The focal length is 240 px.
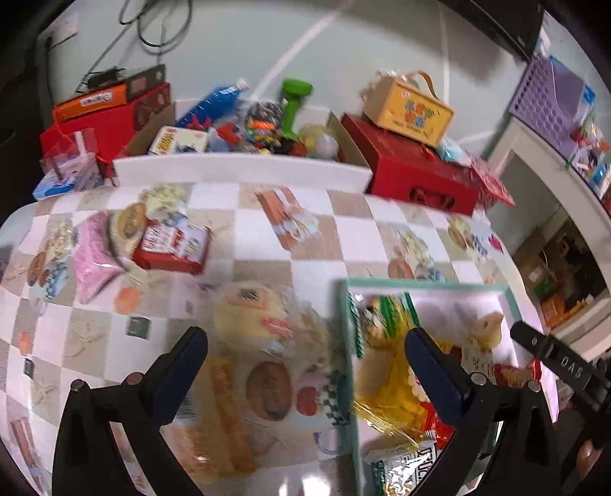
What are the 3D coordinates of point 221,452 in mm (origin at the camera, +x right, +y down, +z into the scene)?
(-53, 122, 107)

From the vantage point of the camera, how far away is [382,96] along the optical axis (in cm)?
41.6

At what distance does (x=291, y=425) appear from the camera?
154 millimetres

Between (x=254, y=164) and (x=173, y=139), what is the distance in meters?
0.19

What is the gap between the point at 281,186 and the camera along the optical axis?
0.31 meters

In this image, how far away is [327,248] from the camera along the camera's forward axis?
26.8cm

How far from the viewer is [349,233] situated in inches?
11.30

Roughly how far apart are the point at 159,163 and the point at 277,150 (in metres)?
0.24

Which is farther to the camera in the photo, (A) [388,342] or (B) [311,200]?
(B) [311,200]

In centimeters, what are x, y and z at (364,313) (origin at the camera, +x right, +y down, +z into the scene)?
(5.5, 4.7, 20.7)

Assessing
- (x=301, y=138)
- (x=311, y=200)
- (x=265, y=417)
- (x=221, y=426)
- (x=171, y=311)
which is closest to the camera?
(x=221, y=426)

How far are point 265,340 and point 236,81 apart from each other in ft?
1.86

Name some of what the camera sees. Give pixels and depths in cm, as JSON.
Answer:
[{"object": "checked tablecloth", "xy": [344, 237], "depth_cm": 28.1}]

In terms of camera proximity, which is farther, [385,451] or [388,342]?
[388,342]

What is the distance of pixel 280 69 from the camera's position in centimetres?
40.8

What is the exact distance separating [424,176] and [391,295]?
0.32 meters

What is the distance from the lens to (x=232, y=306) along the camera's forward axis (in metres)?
0.16

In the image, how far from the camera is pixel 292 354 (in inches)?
7.56
